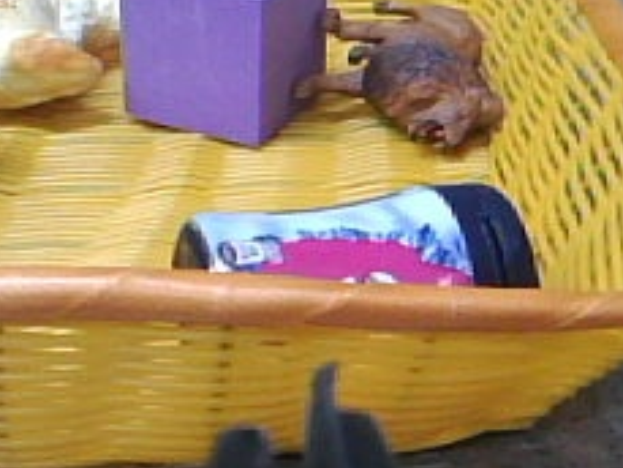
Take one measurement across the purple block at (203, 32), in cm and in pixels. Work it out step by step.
Physical size: about 8.2 cm
Endpoints: (121, 17), (325, 54)
Size in the image = sqrt((325 - 121)^2 + (54 - 17)^2) = 207 px
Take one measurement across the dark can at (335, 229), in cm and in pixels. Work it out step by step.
Physical size: about 7.9 cm
Endpoints: (187, 225), (527, 236)
Size in the image = sqrt((527 - 187)^2 + (236 - 225)^2) = 340 px
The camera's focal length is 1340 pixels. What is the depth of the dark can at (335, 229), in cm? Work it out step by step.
Distance = focal length * physical size / size in the image = 1340 * 7.9 / 340 = 31.1 cm
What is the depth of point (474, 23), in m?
0.543
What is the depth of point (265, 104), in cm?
49.3
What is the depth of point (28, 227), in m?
0.439
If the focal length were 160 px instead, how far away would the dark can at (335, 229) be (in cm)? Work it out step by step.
Distance = focal length * physical size / size in the image = 160 * 7.9 / 340 = 3.7 cm
